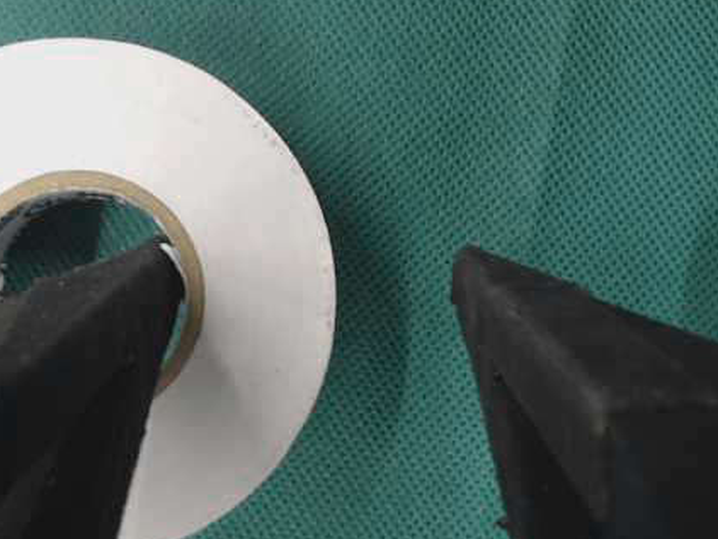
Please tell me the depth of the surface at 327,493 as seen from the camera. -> Roughly 0.177 m
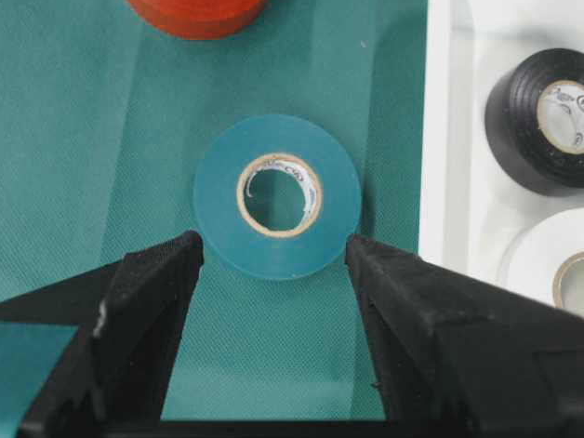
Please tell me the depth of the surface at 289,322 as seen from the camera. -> Roughly 0.266 m
